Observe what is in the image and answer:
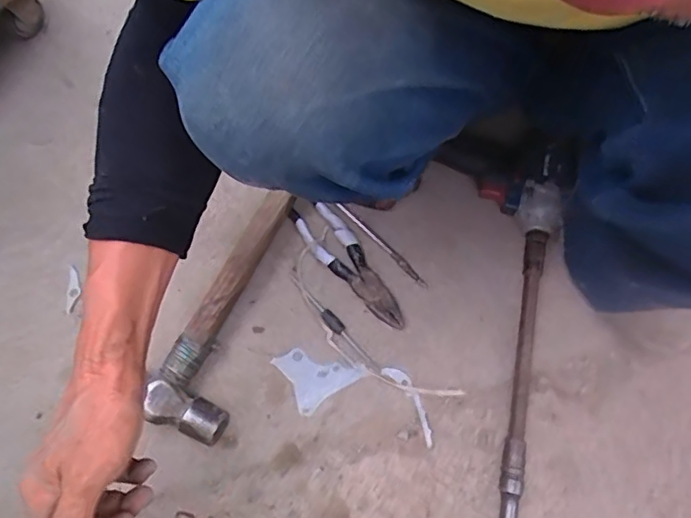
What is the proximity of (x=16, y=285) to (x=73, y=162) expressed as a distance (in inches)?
6.35

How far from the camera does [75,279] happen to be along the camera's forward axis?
631 millimetres

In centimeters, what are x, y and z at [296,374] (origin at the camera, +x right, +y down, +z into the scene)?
(-5.1, 12.0, 58.2)

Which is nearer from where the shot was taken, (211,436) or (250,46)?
(250,46)

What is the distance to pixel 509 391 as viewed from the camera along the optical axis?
0.563 meters

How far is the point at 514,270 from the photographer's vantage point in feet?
1.972

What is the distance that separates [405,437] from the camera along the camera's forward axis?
1.816ft

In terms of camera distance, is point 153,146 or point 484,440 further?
point 484,440

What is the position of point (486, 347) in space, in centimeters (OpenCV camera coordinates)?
(14.6, 9.1, 57.4)

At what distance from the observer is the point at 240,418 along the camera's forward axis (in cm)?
56.7

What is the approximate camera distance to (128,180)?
38.6cm

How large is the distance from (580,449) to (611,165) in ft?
1.200

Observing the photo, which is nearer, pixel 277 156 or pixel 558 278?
pixel 277 156

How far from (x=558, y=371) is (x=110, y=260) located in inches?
17.29

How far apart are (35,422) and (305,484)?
0.290m

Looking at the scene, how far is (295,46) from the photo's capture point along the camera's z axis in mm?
273

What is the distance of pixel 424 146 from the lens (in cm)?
36.6

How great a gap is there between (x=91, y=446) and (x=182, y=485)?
230 millimetres

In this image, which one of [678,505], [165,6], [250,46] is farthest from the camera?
[678,505]

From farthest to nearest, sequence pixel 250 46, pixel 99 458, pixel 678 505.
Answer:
pixel 678 505 → pixel 99 458 → pixel 250 46

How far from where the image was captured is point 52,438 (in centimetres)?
34.6

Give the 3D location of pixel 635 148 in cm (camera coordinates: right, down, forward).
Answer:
(13.2, -5.1, 25.4)

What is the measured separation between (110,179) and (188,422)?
256 millimetres
